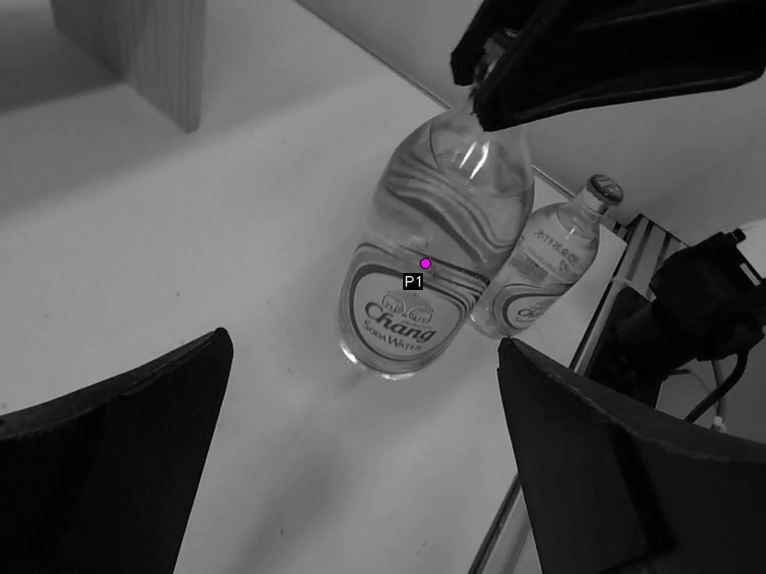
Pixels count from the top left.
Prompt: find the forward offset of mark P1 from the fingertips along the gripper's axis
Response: ~1.8 in.

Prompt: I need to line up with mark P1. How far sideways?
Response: 0.9 in to the right.

